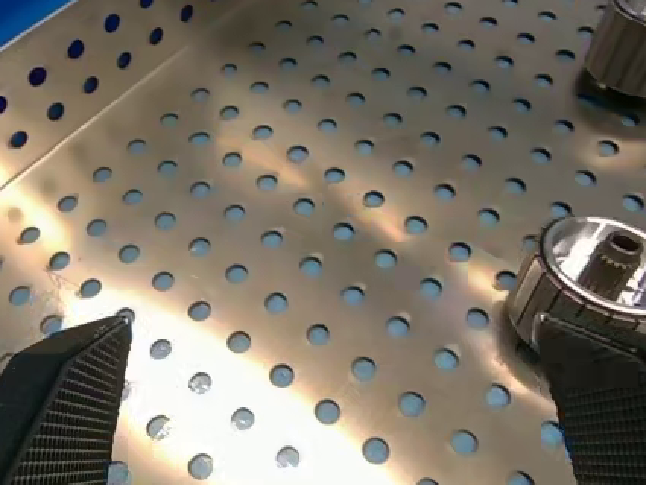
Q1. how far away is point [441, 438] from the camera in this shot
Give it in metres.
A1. 0.163

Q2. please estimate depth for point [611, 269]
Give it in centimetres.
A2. 15.7

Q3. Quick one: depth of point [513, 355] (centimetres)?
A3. 17.8

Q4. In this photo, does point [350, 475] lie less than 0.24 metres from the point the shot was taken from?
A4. Yes

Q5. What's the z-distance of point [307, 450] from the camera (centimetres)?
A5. 16.0

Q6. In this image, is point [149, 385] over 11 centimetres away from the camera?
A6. Yes

